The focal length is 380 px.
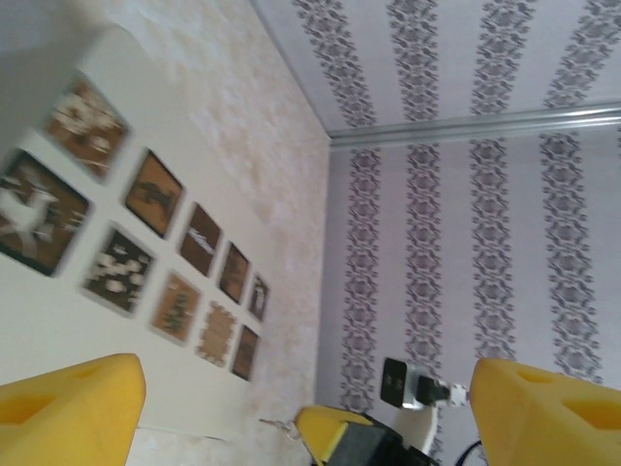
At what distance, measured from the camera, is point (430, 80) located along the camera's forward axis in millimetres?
719

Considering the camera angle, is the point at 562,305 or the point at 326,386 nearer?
the point at 562,305

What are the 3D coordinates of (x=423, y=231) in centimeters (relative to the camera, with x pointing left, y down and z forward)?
(-26.0, -1.0, 83.2)

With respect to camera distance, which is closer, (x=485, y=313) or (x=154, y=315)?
(x=154, y=315)

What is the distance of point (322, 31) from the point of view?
2.021 ft

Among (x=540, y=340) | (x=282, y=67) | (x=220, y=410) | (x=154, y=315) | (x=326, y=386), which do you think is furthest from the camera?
(x=326, y=386)

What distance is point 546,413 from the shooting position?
6.6 cm

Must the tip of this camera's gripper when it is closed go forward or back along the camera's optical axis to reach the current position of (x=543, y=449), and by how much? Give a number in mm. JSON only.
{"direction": "back", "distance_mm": 26}

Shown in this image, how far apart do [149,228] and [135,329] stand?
55 mm

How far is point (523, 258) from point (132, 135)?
2.536ft

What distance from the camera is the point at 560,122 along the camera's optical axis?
2.538 feet

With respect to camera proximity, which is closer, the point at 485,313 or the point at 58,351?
the point at 58,351

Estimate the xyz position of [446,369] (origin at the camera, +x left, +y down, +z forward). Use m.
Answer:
(-0.284, 0.265, 0.755)

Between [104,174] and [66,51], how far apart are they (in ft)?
0.195

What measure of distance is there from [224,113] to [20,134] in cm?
31.9

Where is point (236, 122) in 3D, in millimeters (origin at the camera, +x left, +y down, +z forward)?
(84, -141, 473)

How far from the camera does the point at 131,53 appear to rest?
19.9 cm

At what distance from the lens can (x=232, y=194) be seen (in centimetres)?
29.6

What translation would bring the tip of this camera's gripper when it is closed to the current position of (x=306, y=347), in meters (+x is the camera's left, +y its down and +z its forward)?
(-0.003, 0.171, 0.615)

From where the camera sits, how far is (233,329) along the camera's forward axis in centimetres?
29.7

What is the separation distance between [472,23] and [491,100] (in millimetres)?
222

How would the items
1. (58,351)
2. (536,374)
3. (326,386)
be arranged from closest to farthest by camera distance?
1. (536,374)
2. (58,351)
3. (326,386)

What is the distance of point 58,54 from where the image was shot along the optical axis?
0.590 feet

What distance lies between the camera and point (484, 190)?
809 mm

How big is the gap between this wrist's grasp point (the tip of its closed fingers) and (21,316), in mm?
123

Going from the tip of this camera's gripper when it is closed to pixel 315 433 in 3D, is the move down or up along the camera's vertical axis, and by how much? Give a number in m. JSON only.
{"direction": "down", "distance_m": 0.120}

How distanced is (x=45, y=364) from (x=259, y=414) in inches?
16.51
